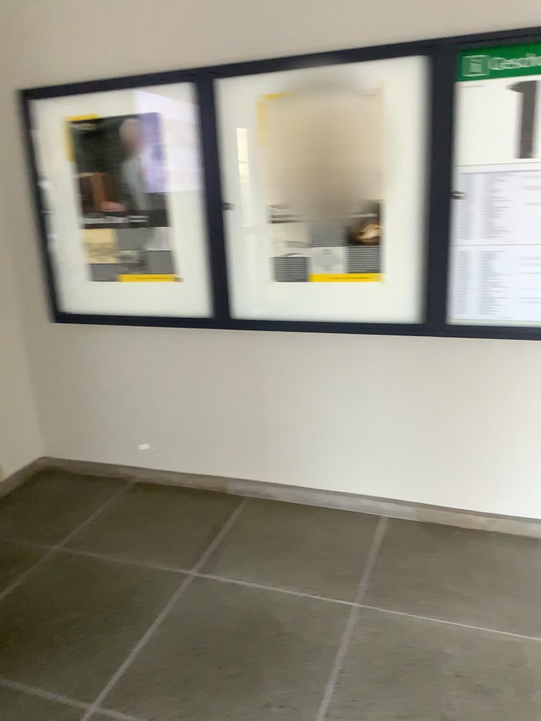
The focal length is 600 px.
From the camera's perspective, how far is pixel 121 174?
2.86 meters

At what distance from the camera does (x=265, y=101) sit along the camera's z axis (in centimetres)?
251

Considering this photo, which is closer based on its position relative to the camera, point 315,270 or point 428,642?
point 428,642

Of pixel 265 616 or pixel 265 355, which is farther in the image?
pixel 265 355

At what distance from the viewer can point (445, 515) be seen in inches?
107

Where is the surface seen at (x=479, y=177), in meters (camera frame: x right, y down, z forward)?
(0.81, -0.67, 2.31)

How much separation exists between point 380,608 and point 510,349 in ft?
3.78

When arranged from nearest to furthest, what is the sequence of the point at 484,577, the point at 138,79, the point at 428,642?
the point at 428,642 → the point at 484,577 → the point at 138,79

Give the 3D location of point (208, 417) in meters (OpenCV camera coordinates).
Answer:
(-0.31, 0.33, 3.07)

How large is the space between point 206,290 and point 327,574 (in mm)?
1377

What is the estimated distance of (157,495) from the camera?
3.08 m

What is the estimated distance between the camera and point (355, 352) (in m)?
2.73

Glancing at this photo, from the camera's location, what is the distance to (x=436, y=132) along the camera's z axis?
232cm

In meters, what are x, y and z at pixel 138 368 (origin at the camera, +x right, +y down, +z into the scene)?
(-0.69, 0.09, 3.16)

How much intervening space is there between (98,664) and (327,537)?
1075mm

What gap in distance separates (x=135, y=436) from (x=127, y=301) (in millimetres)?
741

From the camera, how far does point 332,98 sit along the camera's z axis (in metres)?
2.42

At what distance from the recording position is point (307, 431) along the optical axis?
2.90m

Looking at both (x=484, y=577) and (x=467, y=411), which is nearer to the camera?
(x=484, y=577)

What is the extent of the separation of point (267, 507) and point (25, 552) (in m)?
1.11

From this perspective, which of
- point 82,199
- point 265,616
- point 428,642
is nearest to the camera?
point 428,642

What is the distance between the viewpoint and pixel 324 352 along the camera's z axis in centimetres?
278

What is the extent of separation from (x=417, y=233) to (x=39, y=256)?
6.34 feet
